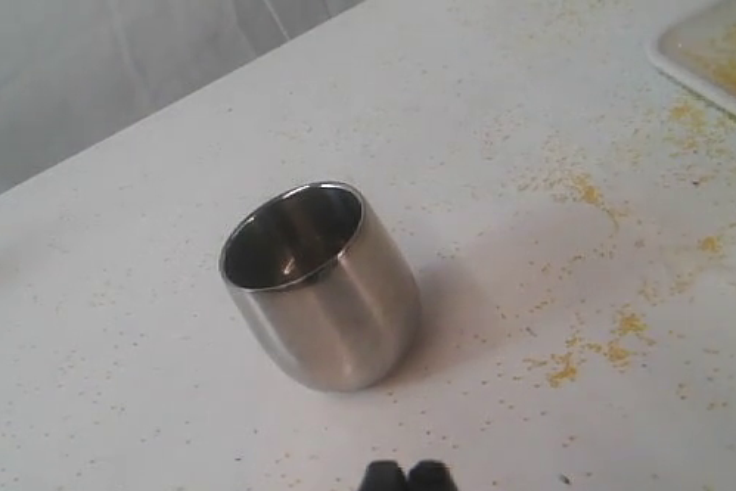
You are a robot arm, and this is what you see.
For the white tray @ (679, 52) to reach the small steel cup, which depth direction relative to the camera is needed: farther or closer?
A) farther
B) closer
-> B) closer
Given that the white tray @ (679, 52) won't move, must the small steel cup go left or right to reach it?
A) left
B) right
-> B) right
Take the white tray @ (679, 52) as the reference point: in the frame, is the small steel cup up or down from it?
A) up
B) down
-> B) down
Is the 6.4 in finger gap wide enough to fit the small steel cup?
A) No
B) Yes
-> B) Yes
